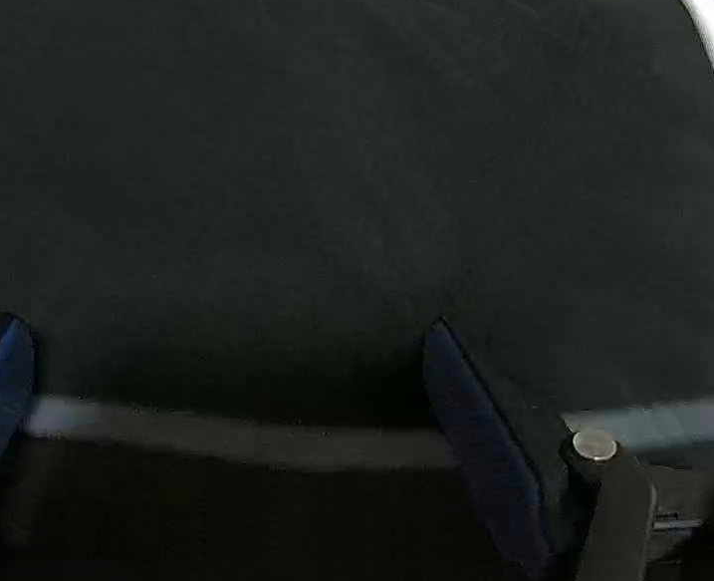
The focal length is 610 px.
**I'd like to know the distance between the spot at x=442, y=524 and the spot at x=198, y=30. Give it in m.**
Around 0.127 meters, point to point.

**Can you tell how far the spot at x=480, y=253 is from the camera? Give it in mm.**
It's 135 millimeters away.

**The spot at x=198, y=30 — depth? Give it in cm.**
Maybe 14.0 centimeters.

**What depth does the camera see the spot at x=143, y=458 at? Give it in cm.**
Depth: 10.8 centimeters.

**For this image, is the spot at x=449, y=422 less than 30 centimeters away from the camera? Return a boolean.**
true

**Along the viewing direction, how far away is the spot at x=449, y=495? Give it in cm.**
Roughly 11.6 centimeters.

